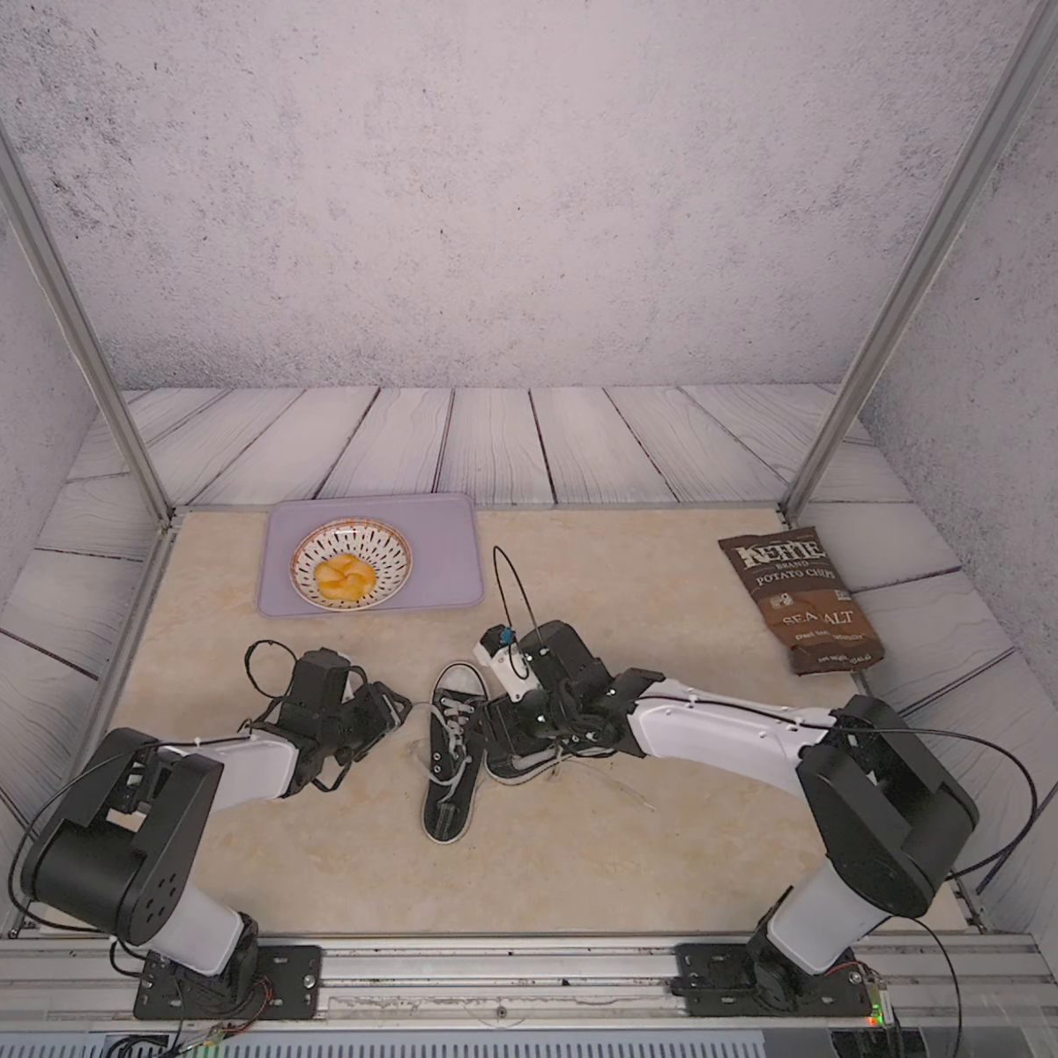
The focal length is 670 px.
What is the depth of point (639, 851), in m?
0.845
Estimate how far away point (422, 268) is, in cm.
93.3
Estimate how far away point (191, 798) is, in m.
0.471
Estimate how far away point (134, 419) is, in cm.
111.6
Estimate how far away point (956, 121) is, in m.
0.798
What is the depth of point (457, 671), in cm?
96.7
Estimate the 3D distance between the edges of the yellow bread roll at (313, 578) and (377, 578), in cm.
10.5
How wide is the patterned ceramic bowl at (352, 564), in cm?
18.7
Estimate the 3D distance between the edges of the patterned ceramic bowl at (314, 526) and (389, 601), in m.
0.199
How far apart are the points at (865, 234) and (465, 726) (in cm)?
84.8
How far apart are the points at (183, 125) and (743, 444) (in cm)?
96.9
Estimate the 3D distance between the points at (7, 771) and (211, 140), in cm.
81.9
